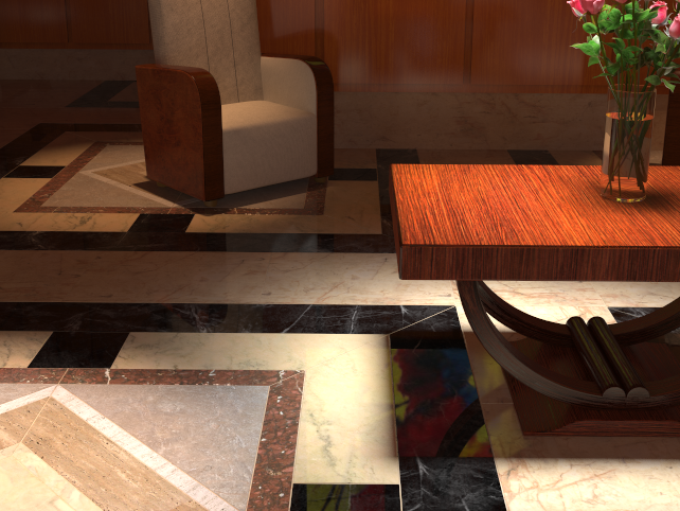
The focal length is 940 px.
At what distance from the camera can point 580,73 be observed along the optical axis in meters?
5.00

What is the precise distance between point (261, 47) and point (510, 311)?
277 centimetres

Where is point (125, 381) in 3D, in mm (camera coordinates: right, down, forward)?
(-593, 345, 2633)

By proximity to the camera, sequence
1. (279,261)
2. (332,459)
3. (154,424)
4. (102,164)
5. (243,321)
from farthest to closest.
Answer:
1. (102,164)
2. (279,261)
3. (243,321)
4. (154,424)
5. (332,459)

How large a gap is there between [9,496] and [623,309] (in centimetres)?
197

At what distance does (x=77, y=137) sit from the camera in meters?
5.43

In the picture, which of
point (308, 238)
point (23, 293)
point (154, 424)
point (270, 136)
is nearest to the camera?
point (154, 424)

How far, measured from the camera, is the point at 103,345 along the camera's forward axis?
9.34 feet

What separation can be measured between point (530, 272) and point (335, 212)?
2042 mm

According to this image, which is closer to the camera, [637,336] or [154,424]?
[154,424]

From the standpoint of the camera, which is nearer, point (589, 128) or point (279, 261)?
point (279, 261)

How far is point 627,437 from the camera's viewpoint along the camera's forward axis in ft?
7.73

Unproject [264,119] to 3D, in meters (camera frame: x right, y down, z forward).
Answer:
(-0.34, -0.61, 4.20)

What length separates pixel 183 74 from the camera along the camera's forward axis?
398 cm

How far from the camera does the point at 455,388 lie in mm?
2595

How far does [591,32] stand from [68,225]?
2.43m

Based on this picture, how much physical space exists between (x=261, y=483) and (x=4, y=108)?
477 centimetres

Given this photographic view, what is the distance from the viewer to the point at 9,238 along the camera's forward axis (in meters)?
3.76

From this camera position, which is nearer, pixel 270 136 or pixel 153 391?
pixel 153 391

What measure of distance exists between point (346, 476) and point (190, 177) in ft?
7.27

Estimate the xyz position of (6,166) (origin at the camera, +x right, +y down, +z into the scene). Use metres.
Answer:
(-1.70, -0.45, 4.80)

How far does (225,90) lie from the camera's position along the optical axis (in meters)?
4.45

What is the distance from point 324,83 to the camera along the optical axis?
171 inches
